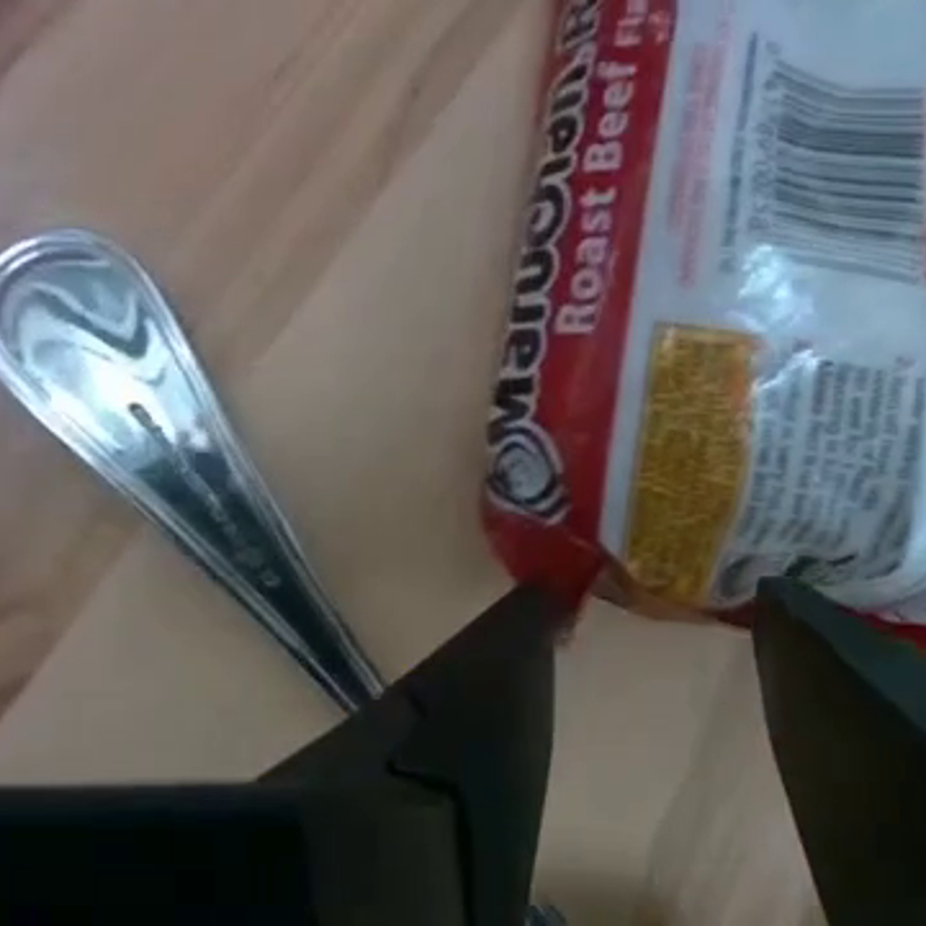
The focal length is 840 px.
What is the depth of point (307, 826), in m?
0.035
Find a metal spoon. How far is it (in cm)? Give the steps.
Pixel: (81, 338)
Endpoints: (3, 249), (338, 612)
Span in the image = √((338 - 3)² + (612 - 249)²) = 494 px
Physical span ≈ 6.2 cm
Depth = focal length × physical span / span in the image = 840 × 6.2 / 494 = 10.5 cm
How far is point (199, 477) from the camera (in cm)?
10.9
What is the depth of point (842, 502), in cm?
10.5
